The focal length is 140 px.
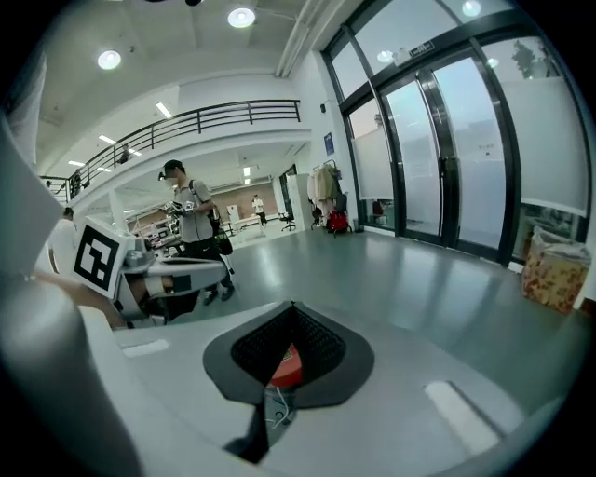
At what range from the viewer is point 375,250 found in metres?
1.811

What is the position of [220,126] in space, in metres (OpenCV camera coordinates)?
(-1.786, -2.504, 2.544)

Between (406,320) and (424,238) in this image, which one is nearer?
(406,320)

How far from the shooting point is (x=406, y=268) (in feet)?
4.080

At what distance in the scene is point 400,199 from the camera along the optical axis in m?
1.843

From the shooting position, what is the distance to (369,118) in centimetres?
183.0

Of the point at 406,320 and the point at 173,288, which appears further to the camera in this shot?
the point at 406,320

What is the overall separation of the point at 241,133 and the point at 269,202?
130.45 inches

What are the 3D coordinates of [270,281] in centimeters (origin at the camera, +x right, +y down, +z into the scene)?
(-31.1, 56.2, 157.6)

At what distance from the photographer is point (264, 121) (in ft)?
9.363

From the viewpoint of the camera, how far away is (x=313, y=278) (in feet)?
4.951

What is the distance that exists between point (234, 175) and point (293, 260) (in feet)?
15.089

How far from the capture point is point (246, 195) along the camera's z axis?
17.628 ft

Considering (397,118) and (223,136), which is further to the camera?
(223,136)

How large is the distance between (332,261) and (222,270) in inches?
68.14

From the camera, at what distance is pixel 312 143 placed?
3124 millimetres

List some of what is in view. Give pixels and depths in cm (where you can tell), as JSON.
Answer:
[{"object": "patterned bag", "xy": [555, 269]}, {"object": "red vacuum", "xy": [289, 366]}, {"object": "person", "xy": [193, 226], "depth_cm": 111.8}]

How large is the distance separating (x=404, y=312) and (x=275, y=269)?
1.515 metres
